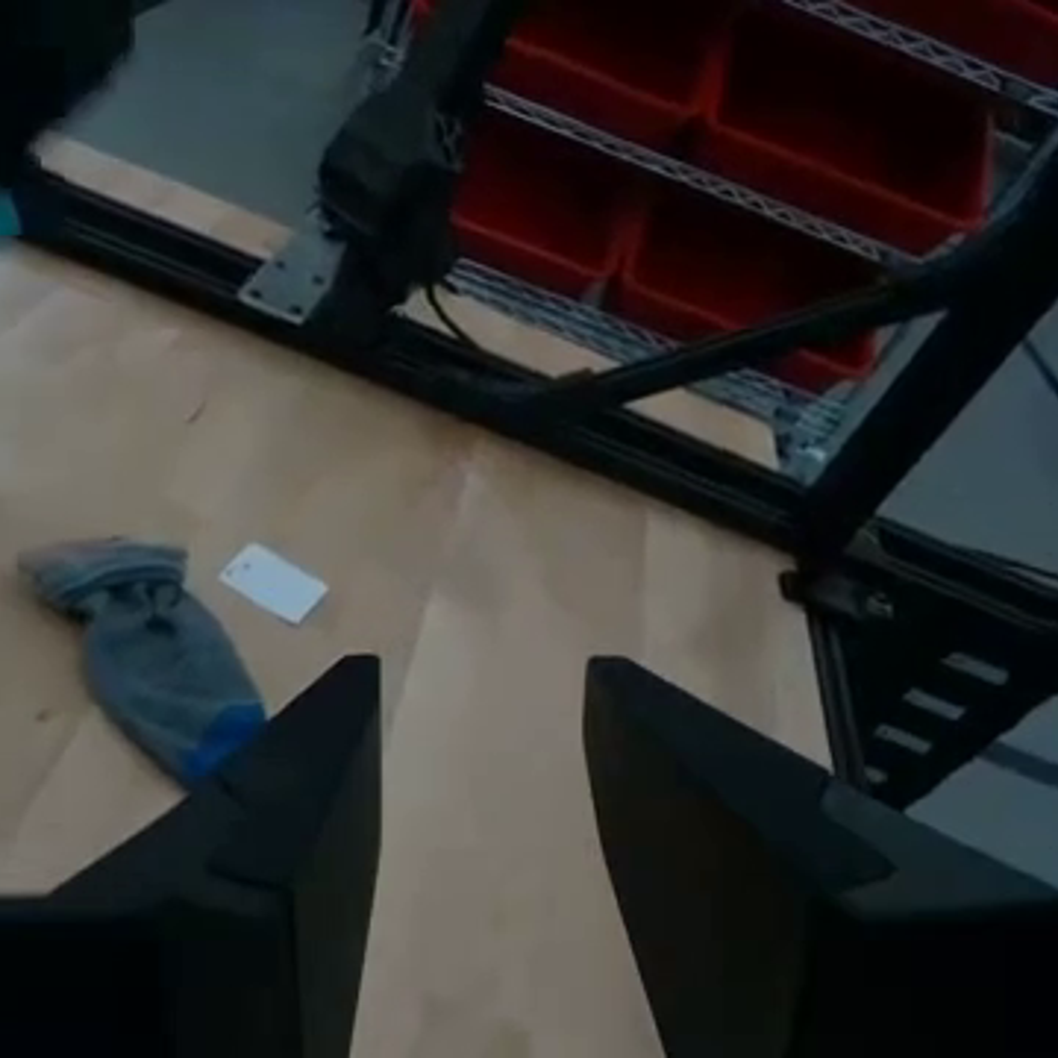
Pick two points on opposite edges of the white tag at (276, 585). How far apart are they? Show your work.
Physical span ≈ 4.9 cm
Opposite edges: (233, 558), (310, 606)
Apparent span = √((310 − 233)² + (606 − 558)²) = 91 px
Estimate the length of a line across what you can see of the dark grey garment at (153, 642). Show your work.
Physical span ≈ 6.2 cm
Opposite edges: (87, 680), (207, 612)
Apparent span = √((207 − 87)² + (680 − 612)²) = 138 px
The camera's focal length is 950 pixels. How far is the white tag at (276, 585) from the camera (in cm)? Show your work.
Depth = focal length × physical span ÷ apparent span = 950 × 4.9 ÷ 91 = 51.2 cm
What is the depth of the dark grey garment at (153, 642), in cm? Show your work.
Depth = focal length × physical span ÷ apparent span = 950 × 6.2 ÷ 138 = 42.7 cm
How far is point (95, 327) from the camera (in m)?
0.617
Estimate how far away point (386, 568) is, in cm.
53.8
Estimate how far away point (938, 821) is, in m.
1.635
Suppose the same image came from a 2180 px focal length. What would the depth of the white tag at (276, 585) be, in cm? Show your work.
Depth = focal length × physical span ÷ apparent span = 2180 × 4.9 ÷ 91 = 117.4 cm
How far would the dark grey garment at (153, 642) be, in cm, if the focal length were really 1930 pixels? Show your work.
Depth = focal length × physical span ÷ apparent span = 1930 × 6.2 ÷ 138 = 86.7 cm
